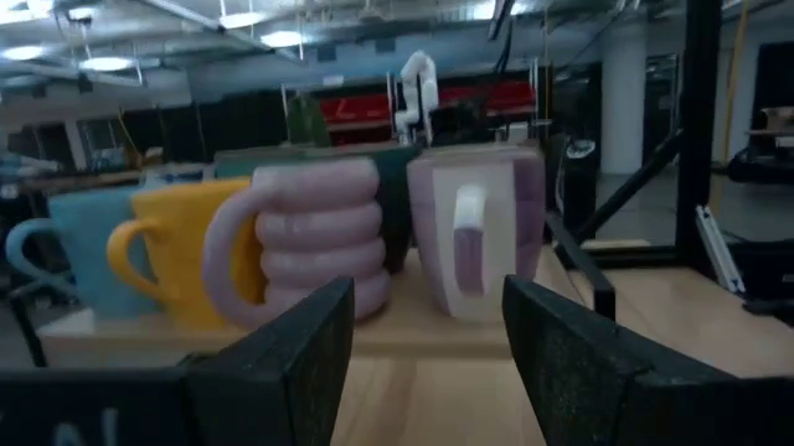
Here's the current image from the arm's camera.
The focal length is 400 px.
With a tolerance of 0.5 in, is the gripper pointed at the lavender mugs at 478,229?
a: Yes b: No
b: No
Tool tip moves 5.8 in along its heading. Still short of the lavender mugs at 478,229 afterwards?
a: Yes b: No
b: No
